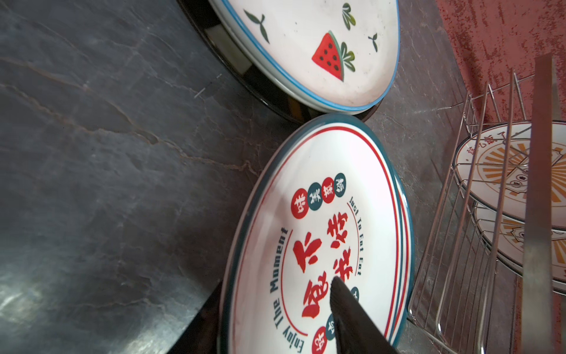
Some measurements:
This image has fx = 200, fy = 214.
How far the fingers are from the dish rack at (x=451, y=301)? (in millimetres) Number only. 392
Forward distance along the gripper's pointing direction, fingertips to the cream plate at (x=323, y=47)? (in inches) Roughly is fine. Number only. 4
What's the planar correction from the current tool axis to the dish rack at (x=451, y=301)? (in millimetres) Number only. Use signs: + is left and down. (-283, 231)
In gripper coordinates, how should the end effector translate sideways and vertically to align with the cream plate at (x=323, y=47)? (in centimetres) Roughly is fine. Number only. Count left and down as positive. (-3, -10)
